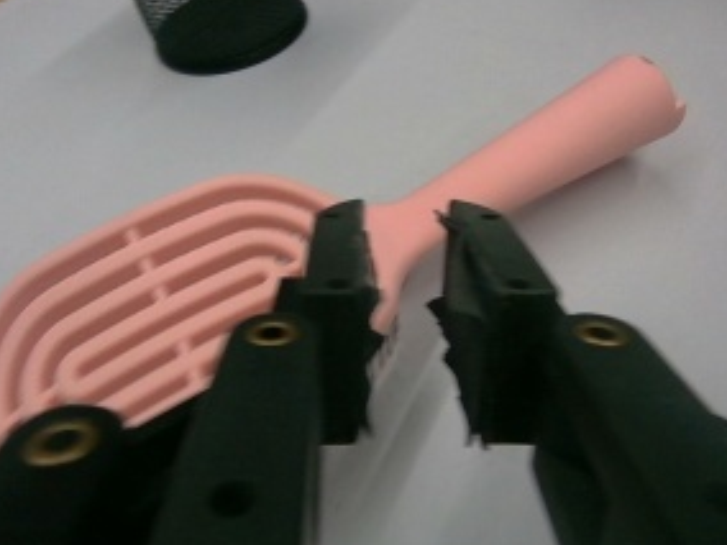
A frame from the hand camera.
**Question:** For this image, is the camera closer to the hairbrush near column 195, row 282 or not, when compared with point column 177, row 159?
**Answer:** yep

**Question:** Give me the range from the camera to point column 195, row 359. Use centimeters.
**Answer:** 12.9cm

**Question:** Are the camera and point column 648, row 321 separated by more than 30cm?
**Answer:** nope

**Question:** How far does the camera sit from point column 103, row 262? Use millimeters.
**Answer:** 149mm

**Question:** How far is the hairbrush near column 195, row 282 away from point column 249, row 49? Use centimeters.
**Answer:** 16.5cm

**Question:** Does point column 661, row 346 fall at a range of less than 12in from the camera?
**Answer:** yep

